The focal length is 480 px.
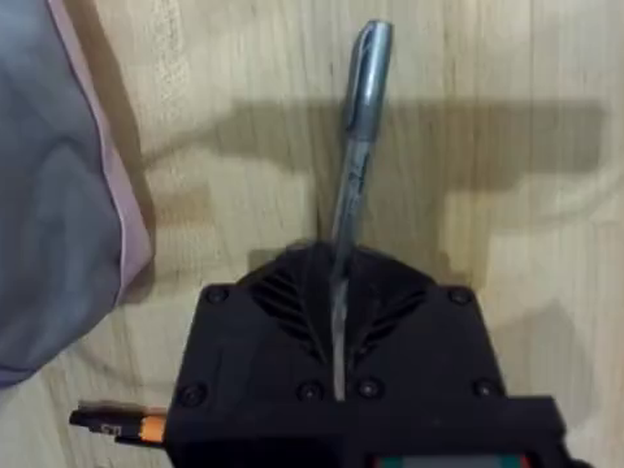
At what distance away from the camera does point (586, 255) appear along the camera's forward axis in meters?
0.205

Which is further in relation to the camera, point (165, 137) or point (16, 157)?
point (165, 137)

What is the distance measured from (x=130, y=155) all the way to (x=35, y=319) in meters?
0.083

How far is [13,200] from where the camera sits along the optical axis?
129mm

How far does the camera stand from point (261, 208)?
0.204 metres

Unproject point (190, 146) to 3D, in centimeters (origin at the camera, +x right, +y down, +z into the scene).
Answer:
(-5.0, -3.6, 19.9)

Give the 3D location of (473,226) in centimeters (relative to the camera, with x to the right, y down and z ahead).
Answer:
(7.0, -0.3, 20.4)

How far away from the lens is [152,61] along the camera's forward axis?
190 millimetres

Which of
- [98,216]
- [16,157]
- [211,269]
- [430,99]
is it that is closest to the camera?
[16,157]

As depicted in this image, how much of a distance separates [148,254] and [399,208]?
0.109 m

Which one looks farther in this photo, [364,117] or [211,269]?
[211,269]

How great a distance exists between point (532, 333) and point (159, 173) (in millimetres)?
181

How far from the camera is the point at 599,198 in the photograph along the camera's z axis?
0.652ft

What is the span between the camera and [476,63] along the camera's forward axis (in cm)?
18.7

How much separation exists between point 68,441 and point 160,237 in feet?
0.380

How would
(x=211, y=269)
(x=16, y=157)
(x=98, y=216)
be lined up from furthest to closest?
(x=211, y=269)
(x=98, y=216)
(x=16, y=157)

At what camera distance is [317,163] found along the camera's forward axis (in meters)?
0.199

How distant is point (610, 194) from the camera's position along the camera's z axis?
0.198m

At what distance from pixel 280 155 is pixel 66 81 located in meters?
0.080

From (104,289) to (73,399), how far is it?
0.089 meters

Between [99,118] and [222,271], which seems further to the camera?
[222,271]

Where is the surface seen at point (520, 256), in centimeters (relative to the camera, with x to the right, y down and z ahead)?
(9.2, 1.0, 20.7)

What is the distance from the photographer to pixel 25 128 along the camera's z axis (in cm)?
13.5
